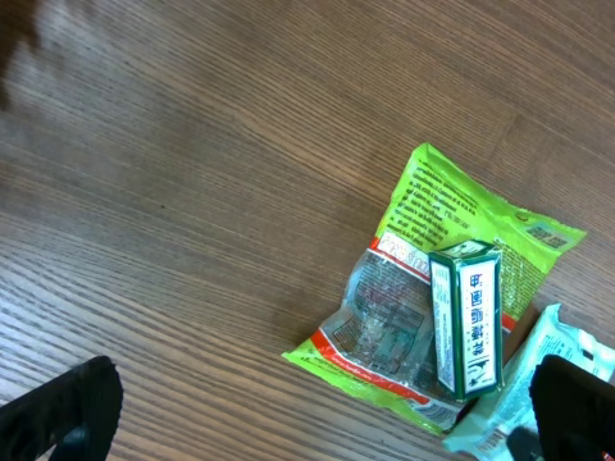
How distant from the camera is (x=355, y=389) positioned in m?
0.274

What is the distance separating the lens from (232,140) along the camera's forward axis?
251 millimetres

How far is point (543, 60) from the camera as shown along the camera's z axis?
0.271 meters

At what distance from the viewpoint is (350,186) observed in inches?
10.46

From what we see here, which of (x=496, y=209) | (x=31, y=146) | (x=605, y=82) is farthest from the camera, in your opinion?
(x=605, y=82)

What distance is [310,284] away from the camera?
27.3cm

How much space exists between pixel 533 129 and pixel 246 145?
19.5 cm

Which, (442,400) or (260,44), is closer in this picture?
(260,44)

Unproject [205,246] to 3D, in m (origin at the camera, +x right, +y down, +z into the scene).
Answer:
(-0.062, 0.010, 0.259)

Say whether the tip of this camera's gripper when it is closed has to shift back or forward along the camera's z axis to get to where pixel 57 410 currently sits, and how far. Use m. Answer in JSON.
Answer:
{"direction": "back", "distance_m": 0.019}

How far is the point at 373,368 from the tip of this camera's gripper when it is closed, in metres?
0.172

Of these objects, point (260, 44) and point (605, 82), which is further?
point (605, 82)

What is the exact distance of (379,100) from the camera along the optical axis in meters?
0.260

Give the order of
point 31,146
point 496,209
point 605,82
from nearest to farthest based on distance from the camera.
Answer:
point 31,146 < point 496,209 < point 605,82

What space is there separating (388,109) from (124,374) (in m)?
0.236

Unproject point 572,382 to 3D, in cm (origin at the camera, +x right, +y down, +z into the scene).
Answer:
(5.2, 3.0, 7.8)

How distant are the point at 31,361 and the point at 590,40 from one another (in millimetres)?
417

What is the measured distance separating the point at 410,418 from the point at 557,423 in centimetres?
23.1

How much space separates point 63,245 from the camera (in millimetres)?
247

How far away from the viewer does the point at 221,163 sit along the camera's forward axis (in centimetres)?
25.2

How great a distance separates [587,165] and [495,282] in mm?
130

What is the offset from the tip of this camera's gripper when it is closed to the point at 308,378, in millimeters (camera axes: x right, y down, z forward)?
(-3, 67, 189)

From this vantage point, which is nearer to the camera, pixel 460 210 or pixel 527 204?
pixel 460 210

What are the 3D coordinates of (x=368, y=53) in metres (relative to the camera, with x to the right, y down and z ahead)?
(0.038, -0.109, 0.254)

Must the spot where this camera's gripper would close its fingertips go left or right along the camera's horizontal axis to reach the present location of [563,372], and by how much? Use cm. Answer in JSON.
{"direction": "right", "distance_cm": 4.8}

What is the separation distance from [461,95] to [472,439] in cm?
23.4

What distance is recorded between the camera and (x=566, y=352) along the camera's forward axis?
28.1 cm
